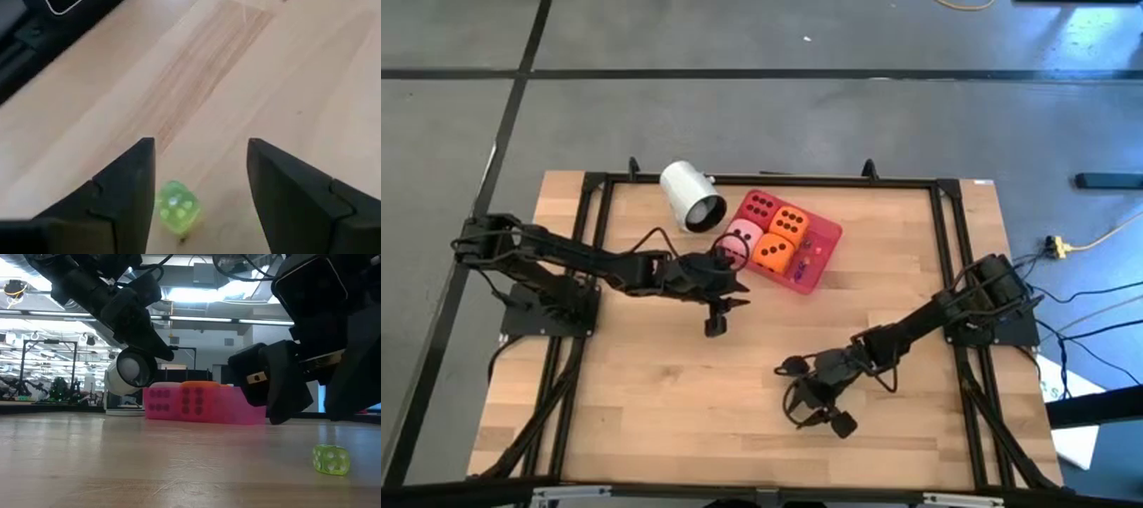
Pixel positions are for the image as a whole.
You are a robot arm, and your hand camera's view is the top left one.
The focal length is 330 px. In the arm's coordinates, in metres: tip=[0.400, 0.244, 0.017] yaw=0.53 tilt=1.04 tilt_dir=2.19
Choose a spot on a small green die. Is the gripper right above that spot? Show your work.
Small green die: at (176, 209)
Where the gripper would land: (212, 187)
Error right in the picture ≈ -0.013 m
Error up in the picture ≈ -0.011 m
Picture right, in the arm's axes = (cos(yaw), sin(yaw)) = (cos(0.53), sin(0.53)) = (0.863, 0.506)
Picture up, in the arm's axes = (-sin(yaw), cos(yaw)) = (-0.506, 0.863)
Move = error right · picture right + error up · picture up = -0.013 · (0.863, 0.506) + (-0.011) · (-0.506, 0.863) = (-0.006, -0.016) m
Goal = tip + move = (0.400, 0.244) + (-0.006, -0.016) = (0.394, 0.228) m
Distance to move = √((-0.006)² + (-0.016)²) = 0.017 m
Lined up (within 0.02 m)? 0.017 < 0.02, so yes
